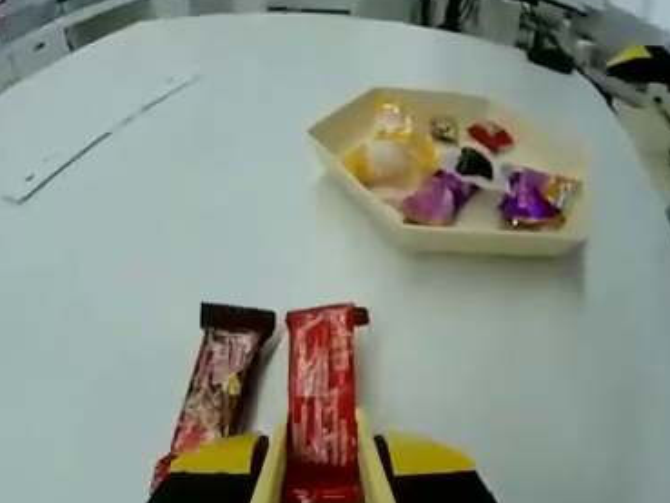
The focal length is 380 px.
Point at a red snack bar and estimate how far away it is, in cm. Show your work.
Location: (322, 402)
Opposite edges: (288, 404), (354, 406)
Apparent span = √((354 - 288)² + (406 - 404)²) = 66 px
Physical span ≈ 2.5 cm
Depth = focal length · physical span / apparent span = 380 · 2.5 / 66 = 14.4 cm
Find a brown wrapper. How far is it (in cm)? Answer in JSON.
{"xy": [215, 384], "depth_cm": 15.4}
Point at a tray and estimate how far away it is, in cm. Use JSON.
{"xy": [423, 233], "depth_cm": 19.5}
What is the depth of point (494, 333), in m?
0.186
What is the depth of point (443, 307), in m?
0.198
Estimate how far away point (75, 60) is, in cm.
65.6
